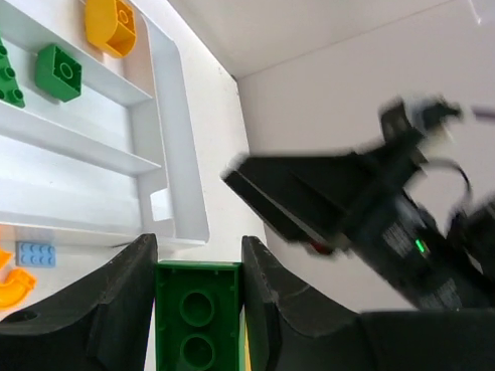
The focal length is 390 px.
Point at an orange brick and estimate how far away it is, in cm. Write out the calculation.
Location: (111, 21)
Endpoints: (83, 23), (134, 20)
Apparent span = √((134 - 83)² + (23 - 20)²) = 51 px
Physical span ≈ 5.0 cm
Depth = focal length × physical span / apparent span = 390 × 5.0 / 51 = 38.2 cm
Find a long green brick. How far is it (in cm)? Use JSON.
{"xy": [197, 348], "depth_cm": 12.6}
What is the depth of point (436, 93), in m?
0.78
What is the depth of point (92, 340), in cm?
7.0
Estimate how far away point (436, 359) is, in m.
0.03
